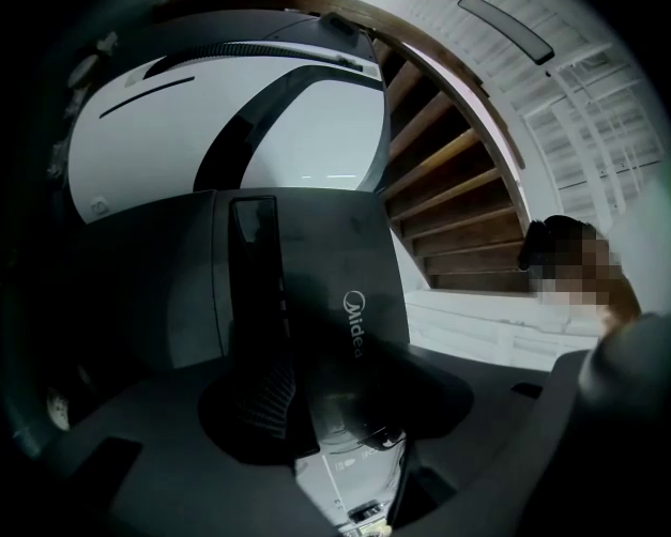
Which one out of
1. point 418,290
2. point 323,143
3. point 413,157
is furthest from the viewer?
point 418,290

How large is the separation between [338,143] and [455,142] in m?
1.074

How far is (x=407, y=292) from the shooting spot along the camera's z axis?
6.845 feet

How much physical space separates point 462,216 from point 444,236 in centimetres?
39.3

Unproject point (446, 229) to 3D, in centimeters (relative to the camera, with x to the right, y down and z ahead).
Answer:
(110.5, -38.1, 139.5)

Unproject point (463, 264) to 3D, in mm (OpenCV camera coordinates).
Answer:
(1381, -29, 1476)

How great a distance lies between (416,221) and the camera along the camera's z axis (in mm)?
1645

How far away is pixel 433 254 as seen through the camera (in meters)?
1.677

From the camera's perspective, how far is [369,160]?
35.9 centimetres

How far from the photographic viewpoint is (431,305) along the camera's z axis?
6.461ft

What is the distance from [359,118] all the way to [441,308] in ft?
7.130

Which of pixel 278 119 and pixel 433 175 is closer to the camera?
pixel 278 119

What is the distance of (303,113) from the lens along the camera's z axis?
25.6 centimetres

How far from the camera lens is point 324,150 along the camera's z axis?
315 mm

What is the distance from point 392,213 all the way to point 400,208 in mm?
163

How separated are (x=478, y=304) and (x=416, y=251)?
947 mm

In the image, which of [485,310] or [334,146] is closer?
[334,146]

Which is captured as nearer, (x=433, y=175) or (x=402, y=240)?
(x=433, y=175)

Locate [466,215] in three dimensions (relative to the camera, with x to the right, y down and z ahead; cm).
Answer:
(109.6, -43.7, 110.1)

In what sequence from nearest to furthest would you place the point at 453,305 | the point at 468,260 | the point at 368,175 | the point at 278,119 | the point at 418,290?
the point at 278,119 → the point at 368,175 → the point at 468,260 → the point at 453,305 → the point at 418,290

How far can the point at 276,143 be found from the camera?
10.52 inches

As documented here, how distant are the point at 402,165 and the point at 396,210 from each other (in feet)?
1.717

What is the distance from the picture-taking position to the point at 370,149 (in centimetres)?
34.0
